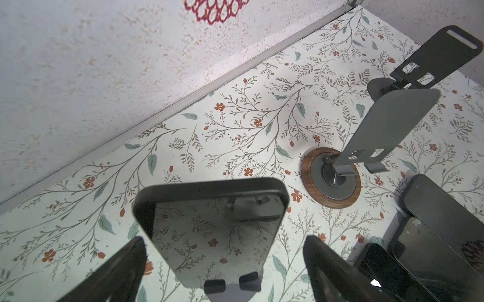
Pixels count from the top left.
Which horizontal and vertical shift centers the end effector on the phone located at (209,222)?
0.01 metres to the left / 0.02 metres up
